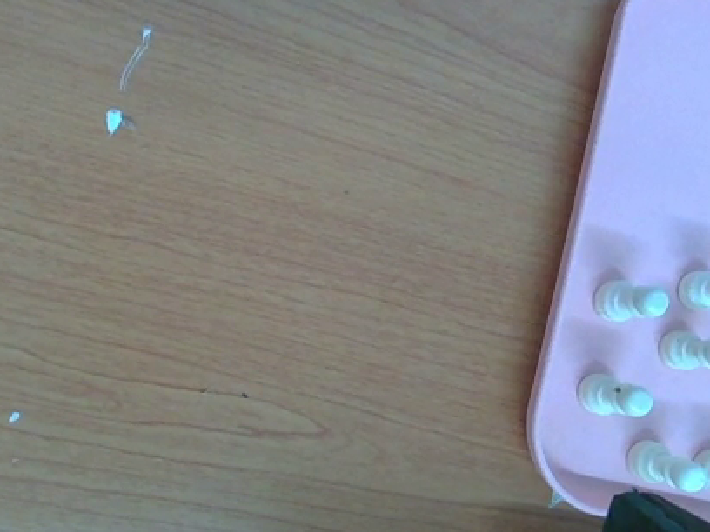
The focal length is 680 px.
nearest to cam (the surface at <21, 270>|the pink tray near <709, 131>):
the surface at <21, 270>
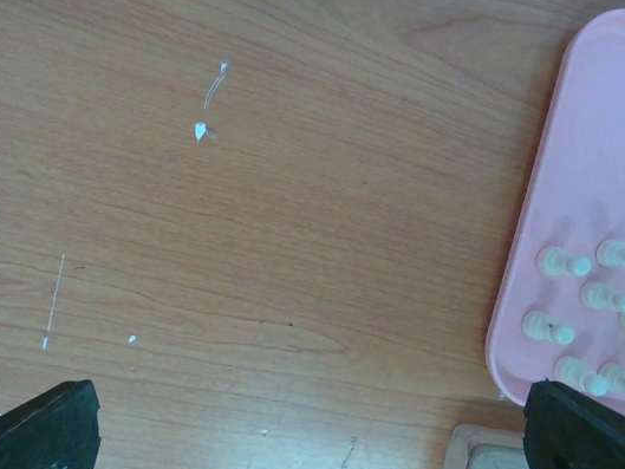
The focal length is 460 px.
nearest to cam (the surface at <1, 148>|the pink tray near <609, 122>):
the surface at <1, 148>
